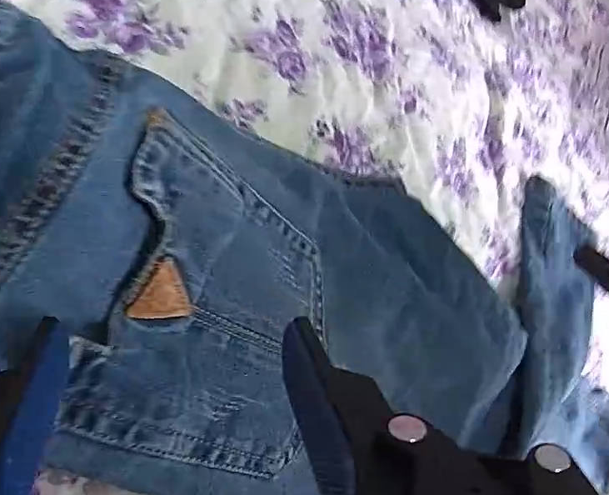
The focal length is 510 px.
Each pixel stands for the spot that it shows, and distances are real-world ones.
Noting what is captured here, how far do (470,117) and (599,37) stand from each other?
21.05 inches

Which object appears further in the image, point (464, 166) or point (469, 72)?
point (469, 72)

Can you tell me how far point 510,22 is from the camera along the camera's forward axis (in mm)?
532

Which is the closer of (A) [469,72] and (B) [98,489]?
(B) [98,489]

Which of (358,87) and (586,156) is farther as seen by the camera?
(586,156)

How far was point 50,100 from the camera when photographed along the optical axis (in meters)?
0.146

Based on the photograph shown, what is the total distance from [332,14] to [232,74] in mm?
113

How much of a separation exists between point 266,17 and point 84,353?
0.724 feet

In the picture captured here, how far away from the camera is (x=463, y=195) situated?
0.363 m

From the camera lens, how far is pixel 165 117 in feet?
0.606

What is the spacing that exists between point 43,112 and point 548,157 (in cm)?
50.8

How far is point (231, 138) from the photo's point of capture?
212 millimetres

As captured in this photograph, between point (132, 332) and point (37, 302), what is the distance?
1.35 inches

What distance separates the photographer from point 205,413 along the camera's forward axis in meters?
0.172

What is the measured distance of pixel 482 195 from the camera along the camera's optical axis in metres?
0.383

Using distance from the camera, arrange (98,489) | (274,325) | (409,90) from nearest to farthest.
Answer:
1. (98,489)
2. (274,325)
3. (409,90)

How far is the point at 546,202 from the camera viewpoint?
1.458ft

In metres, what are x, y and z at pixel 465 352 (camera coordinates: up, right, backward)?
(-0.063, 0.099, -0.297)

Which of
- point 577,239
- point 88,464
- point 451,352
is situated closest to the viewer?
point 88,464

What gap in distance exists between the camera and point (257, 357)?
0.670 feet

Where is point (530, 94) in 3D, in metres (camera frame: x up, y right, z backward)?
(0.160, 0.262, -0.519)

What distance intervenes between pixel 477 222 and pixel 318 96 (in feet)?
0.515

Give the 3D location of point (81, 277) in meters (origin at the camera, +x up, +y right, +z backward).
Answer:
(-0.010, -0.072, -0.155)
